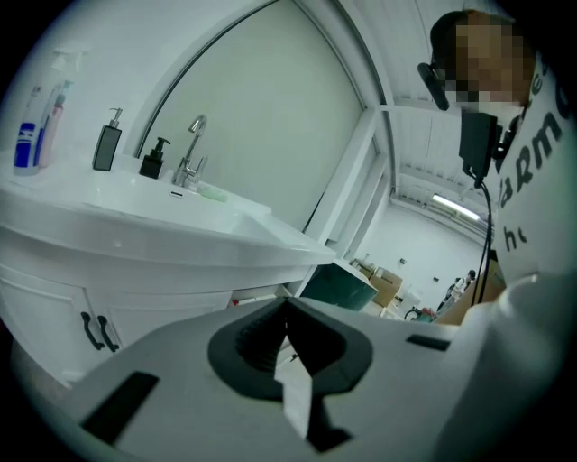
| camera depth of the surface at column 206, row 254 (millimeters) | 165 |
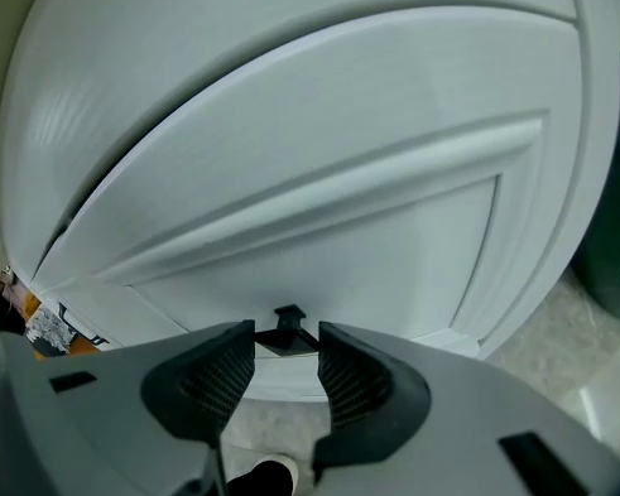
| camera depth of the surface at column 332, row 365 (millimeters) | 99 |
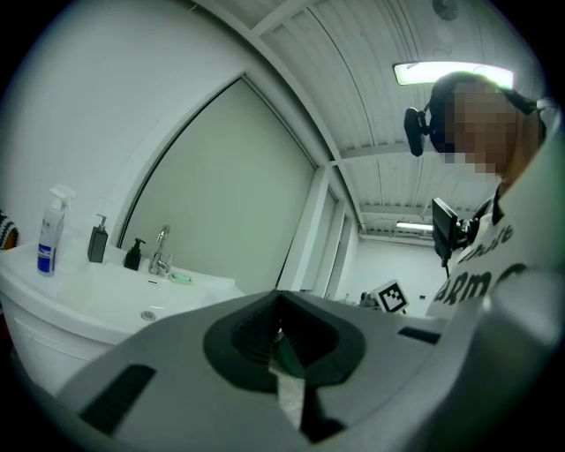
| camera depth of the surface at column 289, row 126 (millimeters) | 1360 |
